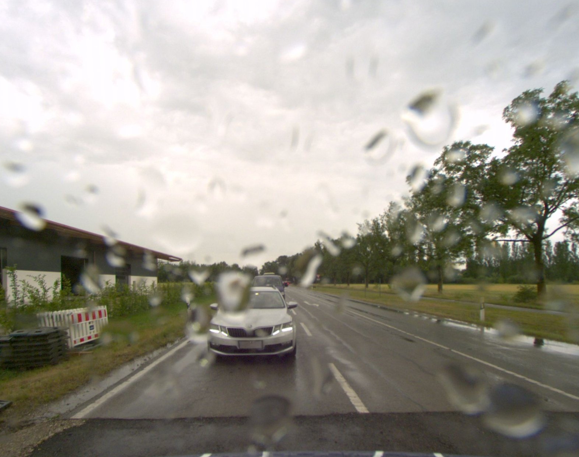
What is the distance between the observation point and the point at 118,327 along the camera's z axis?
13527mm

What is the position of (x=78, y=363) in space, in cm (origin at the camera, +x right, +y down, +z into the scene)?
(-527, 333, 755)

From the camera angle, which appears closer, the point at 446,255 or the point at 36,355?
the point at 36,355

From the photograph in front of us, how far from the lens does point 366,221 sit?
49.2 meters

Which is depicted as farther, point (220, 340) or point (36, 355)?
point (36, 355)

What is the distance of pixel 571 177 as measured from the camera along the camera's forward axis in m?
22.6

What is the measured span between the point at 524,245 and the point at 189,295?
89.5 ft

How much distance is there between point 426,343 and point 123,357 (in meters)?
7.94

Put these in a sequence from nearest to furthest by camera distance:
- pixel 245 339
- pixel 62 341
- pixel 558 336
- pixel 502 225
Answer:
pixel 245 339, pixel 62 341, pixel 558 336, pixel 502 225

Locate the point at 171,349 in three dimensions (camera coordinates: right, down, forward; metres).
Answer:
(-3.09, 3.12, 8.08)

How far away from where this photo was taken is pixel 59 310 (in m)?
10.9

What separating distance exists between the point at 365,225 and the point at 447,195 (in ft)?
86.6

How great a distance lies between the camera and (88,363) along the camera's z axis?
734 centimetres

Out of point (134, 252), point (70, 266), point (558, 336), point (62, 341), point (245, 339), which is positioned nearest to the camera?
point (245, 339)

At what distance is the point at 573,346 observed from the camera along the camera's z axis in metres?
9.08

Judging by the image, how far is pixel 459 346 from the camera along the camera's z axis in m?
8.85

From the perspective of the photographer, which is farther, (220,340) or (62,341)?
(62,341)

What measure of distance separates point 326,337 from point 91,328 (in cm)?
719

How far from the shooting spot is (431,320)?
16.0 metres

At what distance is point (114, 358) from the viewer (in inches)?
285

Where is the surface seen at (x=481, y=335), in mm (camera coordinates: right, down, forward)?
(7251, 4141, 12760)

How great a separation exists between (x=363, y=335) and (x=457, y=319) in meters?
8.10

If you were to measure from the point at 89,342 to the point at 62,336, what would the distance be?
6.31ft
